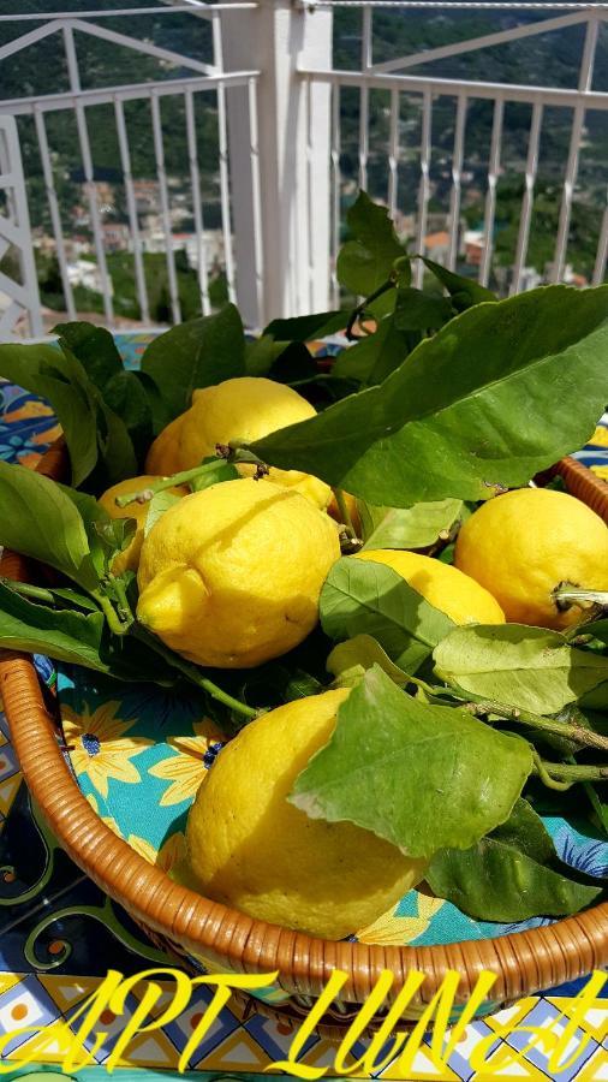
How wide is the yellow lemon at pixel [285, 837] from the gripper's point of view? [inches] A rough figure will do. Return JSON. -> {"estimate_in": 3}
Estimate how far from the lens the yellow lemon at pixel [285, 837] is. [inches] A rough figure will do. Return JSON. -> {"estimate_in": 17}
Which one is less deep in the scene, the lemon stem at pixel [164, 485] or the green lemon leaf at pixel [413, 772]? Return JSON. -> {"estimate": "green lemon leaf"}
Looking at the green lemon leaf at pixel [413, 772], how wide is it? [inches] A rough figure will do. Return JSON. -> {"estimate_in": 2}
